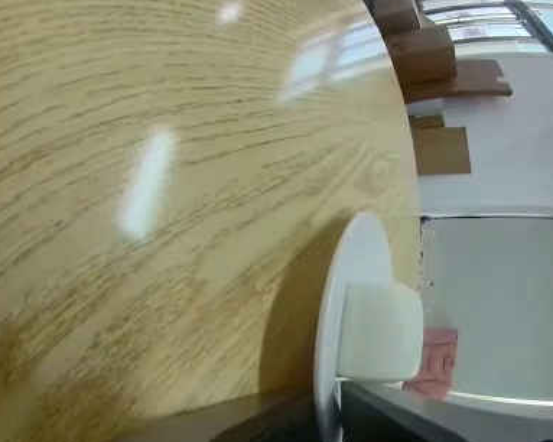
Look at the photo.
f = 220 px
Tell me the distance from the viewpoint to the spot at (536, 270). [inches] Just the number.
38.3
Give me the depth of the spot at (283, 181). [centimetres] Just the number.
9.1
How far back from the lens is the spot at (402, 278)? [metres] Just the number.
0.241
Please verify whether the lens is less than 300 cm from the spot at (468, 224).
yes
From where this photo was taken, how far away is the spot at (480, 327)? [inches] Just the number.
45.4
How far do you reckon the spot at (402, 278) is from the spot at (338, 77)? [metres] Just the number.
0.232
